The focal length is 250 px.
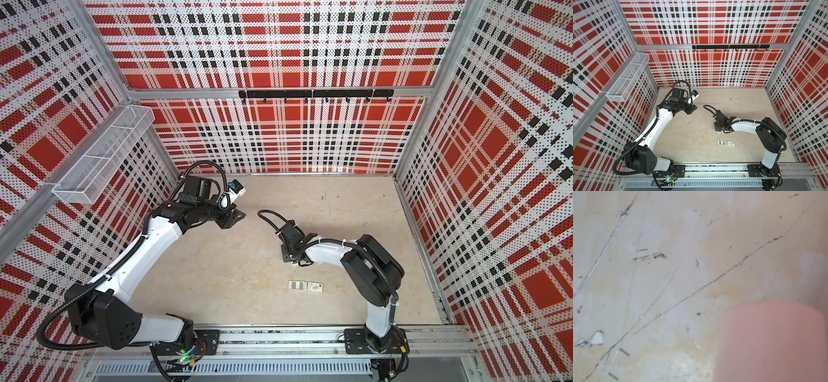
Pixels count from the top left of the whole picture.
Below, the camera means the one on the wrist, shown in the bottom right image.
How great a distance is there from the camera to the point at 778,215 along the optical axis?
10.1 centimetres

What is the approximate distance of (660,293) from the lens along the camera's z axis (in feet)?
0.427

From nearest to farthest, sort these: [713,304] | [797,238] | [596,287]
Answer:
[797,238] → [713,304] → [596,287]

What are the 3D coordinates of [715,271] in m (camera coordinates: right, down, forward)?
(0.007, -0.006, 0.117)

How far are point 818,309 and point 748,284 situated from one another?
3.2cm

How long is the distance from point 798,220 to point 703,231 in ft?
0.142

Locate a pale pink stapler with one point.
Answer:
[772, 354]

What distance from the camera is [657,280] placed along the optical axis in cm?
13.0

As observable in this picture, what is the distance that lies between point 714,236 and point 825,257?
0.164ft

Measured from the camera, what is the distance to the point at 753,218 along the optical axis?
106 mm

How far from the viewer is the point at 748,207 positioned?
0.349ft

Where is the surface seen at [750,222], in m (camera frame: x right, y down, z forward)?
(0.021, -0.026, 0.107)

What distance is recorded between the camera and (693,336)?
0.411 ft

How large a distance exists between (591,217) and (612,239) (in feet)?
0.048

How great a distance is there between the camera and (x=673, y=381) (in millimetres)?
132

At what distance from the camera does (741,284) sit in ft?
0.368

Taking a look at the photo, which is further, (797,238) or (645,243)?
(645,243)

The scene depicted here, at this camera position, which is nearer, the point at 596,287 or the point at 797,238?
the point at 797,238
